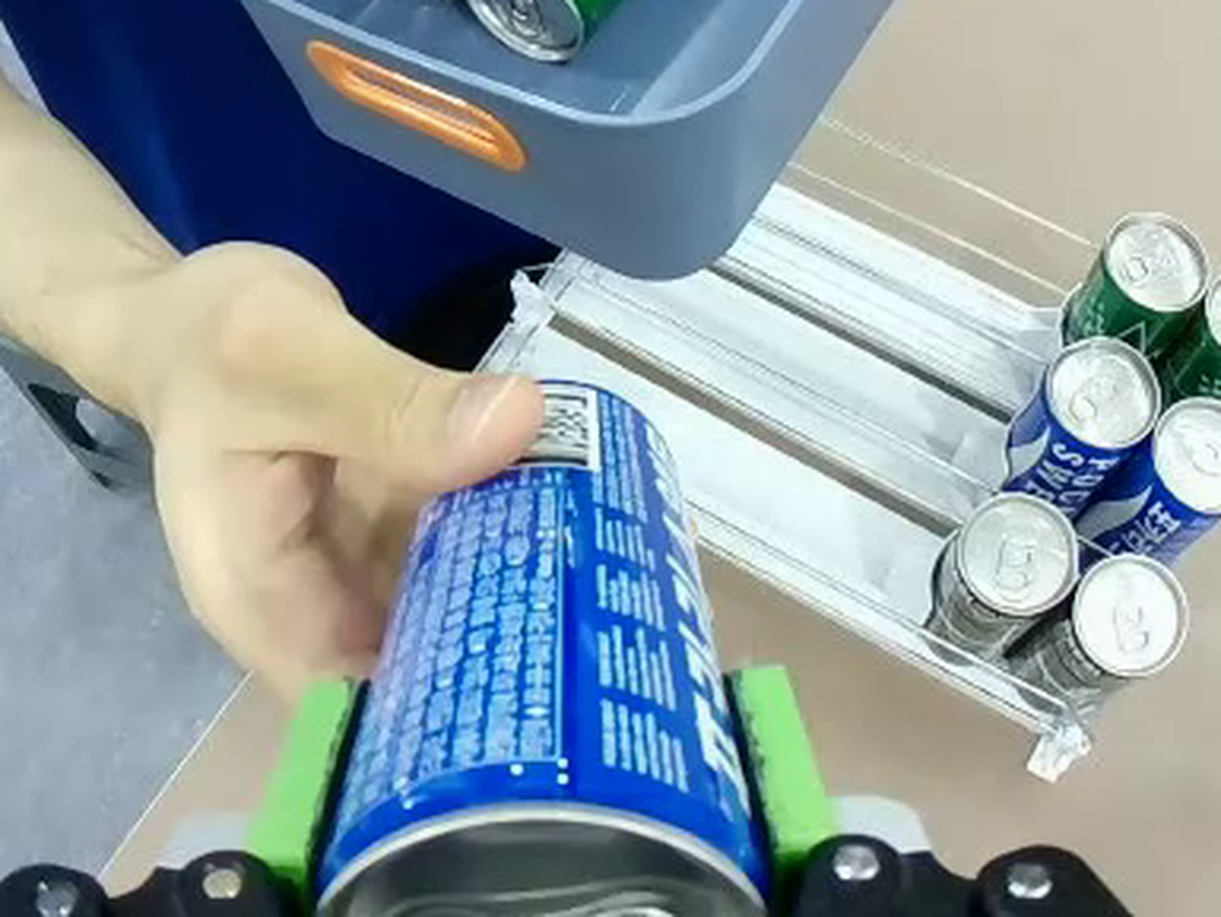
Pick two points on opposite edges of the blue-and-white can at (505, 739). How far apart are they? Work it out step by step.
True size ≈ 4.5 cm
Opposite edges: (347, 739), (737, 739)
Apparent size = 737 - 347 = 390 px
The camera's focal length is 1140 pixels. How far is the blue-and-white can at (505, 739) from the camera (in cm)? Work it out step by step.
Depth = focal length × true size / apparent size = 1140 × 4.5 / 390 = 13.2 cm
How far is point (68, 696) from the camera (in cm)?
150.7
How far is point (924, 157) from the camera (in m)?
0.667
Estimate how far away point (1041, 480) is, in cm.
48.1
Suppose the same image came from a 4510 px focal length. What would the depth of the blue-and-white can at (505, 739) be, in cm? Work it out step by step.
Depth = focal length × true size / apparent size = 4510 × 4.5 / 390 = 52.0 cm
